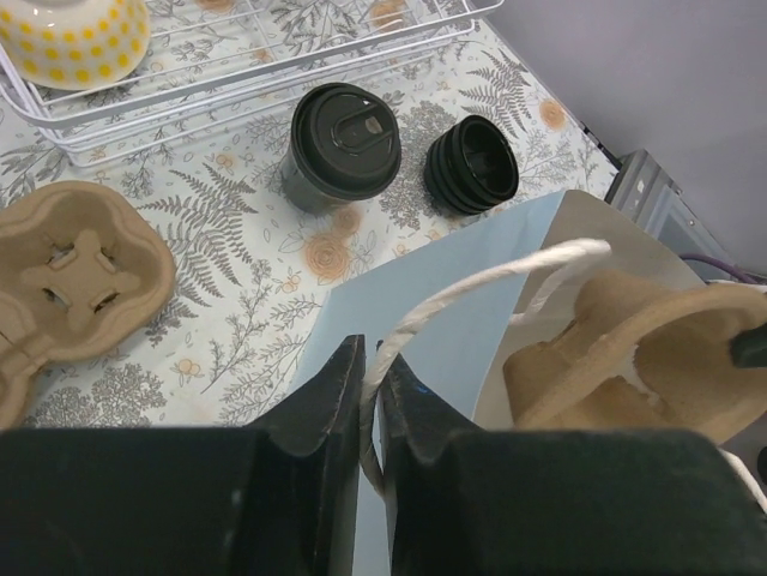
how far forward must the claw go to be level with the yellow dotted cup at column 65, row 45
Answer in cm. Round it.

I'd say 26 cm.

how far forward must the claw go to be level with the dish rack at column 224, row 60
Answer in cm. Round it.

I'd say 35 cm.

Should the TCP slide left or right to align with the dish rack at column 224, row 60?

Left.

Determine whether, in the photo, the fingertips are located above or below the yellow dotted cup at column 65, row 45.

In the photo, the fingertips are below the yellow dotted cup at column 65, row 45.

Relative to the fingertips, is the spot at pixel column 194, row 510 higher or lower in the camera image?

In the camera image, the spot at pixel column 194, row 510 appears lower than the fingertips.

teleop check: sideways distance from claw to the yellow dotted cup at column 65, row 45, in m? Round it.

Roughly 0.22 m left for the yellow dotted cup at column 65, row 45.

